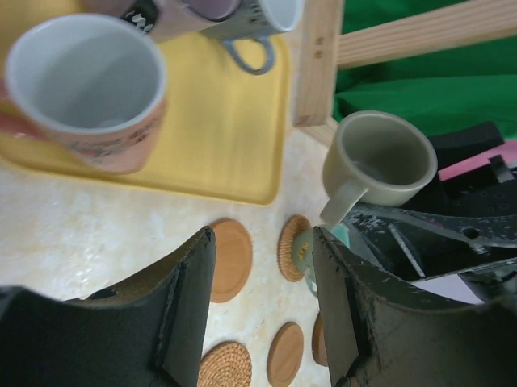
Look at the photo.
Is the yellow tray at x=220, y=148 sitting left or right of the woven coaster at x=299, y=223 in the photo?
Left.
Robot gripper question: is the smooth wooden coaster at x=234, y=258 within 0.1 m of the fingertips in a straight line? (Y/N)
N.
